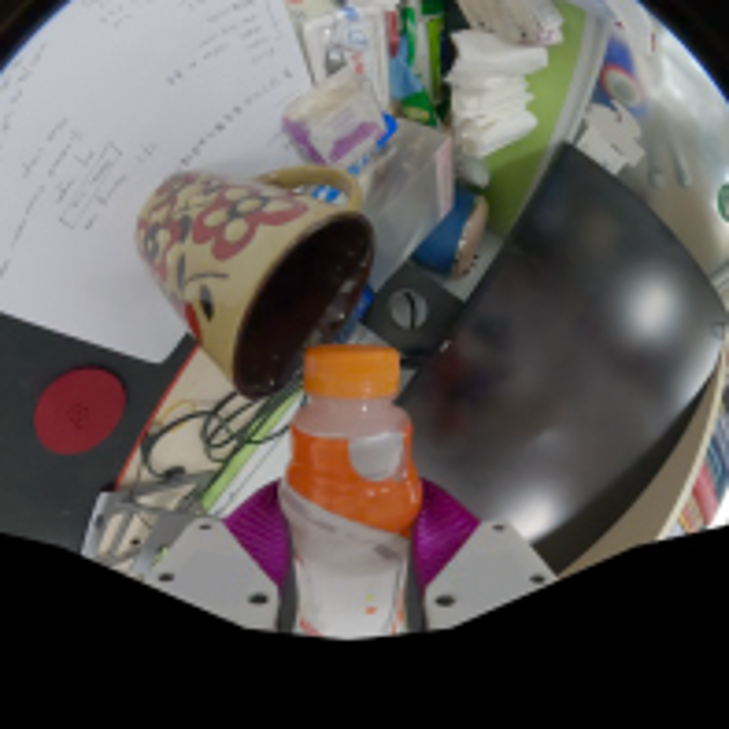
How far does the spot at x=497, y=183 lie from the point of view of this shot? Report lengths in millimetres.
Answer: 365 millimetres
Range to the spot at x=338, y=364? Report lengths in millimetres.
Answer: 99 millimetres
What's the depth to the spot at x=564, y=512? Report lengths in millimetres.
Answer: 279 millimetres
Please identify which of the spot at x=227, y=397 and the spot at x=579, y=246 is nearest the camera.
Answer: The spot at x=579, y=246
How far does the spot at x=431, y=401 lie from the point of view of this shot? Report lengths in millimetres.
Answer: 327 millimetres
